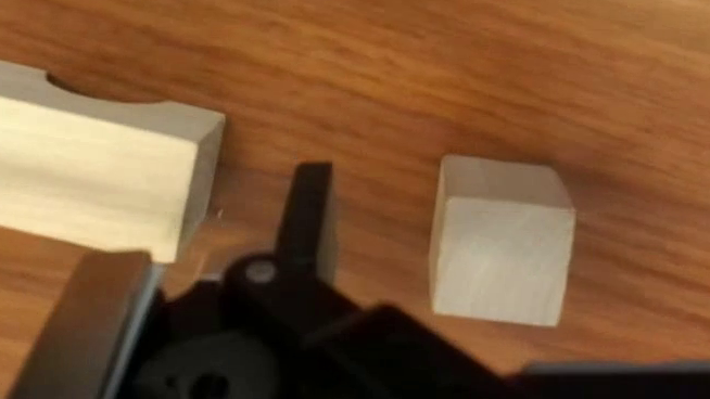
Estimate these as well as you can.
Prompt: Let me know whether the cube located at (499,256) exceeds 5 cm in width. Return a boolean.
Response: false

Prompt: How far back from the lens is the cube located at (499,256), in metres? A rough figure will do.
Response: 0.18 m

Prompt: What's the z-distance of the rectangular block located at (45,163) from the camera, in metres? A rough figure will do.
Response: 0.18 m

